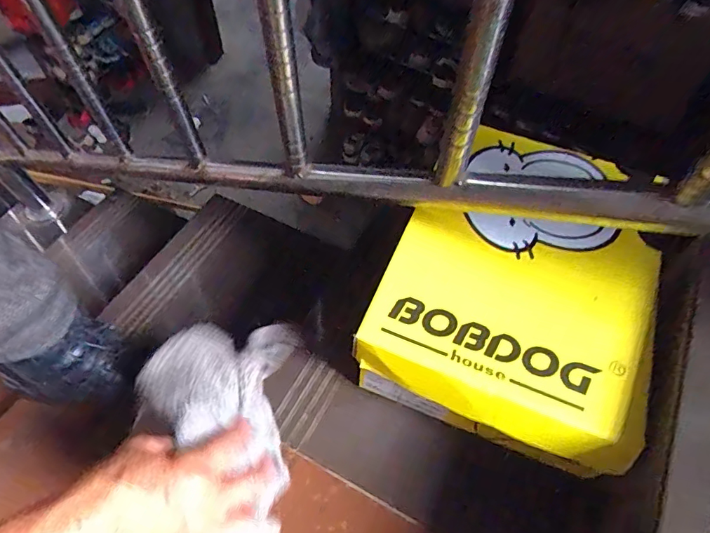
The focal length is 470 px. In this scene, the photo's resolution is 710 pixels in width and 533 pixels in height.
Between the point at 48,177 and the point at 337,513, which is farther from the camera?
the point at 48,177

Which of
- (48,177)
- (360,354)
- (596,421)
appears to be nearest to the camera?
(596,421)

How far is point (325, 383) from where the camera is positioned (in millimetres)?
453

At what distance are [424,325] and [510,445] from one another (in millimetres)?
147

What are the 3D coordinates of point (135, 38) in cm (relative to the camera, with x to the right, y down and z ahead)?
(-19.8, -20.5, 42.7)

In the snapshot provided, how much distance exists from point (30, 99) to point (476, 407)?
0.690 m

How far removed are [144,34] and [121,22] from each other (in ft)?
0.087

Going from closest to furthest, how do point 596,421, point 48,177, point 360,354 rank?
point 596,421 < point 360,354 < point 48,177

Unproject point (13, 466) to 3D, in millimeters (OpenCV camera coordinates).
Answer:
(-407, 239, 566)

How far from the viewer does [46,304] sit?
0.440 meters

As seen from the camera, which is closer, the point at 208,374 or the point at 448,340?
the point at 448,340

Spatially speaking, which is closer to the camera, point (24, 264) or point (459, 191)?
point (459, 191)

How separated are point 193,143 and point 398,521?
0.433 metres

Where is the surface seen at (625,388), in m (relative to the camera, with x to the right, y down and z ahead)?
(0.197, 0.089, 0.345)

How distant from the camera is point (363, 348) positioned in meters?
0.375

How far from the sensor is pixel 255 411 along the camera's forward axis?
0.420 metres

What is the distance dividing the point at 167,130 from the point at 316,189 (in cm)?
20.4

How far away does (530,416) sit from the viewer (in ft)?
1.126

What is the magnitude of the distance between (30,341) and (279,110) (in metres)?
0.313

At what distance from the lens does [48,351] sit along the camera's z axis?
0.469 metres

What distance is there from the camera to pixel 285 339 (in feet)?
1.573

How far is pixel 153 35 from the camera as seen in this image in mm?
419

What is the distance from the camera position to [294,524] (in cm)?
39.4
